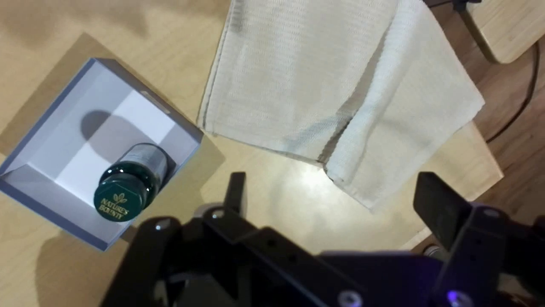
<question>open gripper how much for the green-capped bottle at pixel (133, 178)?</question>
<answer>About 4.6 centimetres</answer>
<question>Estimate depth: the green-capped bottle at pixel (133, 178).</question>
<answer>About 27.0 centimetres</answer>
